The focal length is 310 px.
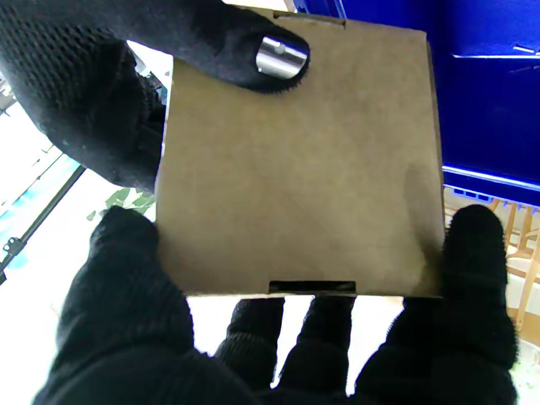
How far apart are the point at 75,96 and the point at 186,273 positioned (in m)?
0.08

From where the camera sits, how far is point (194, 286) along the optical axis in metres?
0.09

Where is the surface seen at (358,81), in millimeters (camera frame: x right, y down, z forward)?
(31, -42, 106)

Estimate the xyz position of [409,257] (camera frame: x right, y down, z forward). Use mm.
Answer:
(44, 17, 91)

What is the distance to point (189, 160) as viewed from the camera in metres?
0.10

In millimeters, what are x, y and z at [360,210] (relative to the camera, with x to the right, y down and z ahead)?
(28, 3, 94)

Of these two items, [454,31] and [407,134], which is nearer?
[407,134]

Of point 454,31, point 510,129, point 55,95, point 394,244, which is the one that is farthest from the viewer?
point 454,31

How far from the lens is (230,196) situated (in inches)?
3.68

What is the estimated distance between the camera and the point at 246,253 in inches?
3.49

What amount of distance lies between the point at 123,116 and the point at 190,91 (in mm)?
37

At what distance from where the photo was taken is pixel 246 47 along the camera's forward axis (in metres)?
0.10

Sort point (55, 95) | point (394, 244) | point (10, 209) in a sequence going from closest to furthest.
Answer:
point (394, 244), point (55, 95), point (10, 209)

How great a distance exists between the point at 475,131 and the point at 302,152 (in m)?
0.22

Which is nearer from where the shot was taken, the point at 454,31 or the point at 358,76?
the point at 358,76

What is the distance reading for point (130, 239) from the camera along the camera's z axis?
81 mm

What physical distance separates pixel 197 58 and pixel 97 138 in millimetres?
50

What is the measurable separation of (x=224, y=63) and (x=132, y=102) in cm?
5.1

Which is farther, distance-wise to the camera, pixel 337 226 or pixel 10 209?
pixel 10 209

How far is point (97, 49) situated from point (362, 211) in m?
0.11

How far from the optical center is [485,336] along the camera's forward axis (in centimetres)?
8.1

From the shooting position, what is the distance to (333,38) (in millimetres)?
109

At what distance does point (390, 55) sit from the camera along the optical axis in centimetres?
10.9
